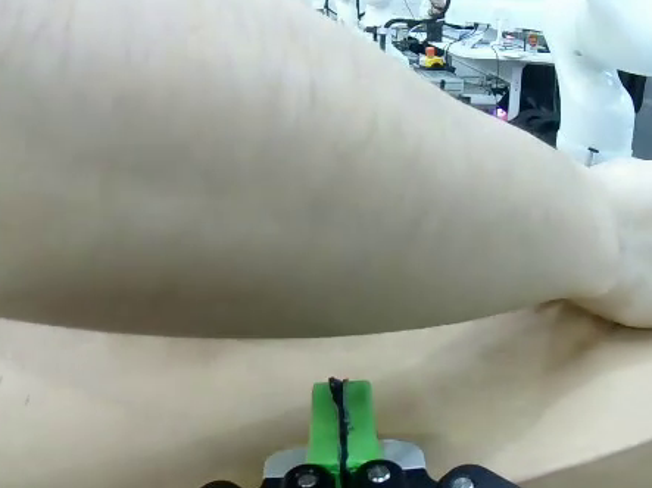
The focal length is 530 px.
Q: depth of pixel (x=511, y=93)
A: Approx. 223 cm.
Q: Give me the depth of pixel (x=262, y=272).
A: Approx. 11 cm.
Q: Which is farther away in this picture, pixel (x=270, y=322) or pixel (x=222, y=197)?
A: Pixel (x=270, y=322).
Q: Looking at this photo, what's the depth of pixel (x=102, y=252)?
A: Approx. 9 cm.
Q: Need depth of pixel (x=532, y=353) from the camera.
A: Approx. 19 cm.
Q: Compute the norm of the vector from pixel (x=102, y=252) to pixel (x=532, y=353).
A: Approx. 16 cm.
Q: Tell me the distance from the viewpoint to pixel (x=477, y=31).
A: Approx. 223 cm.
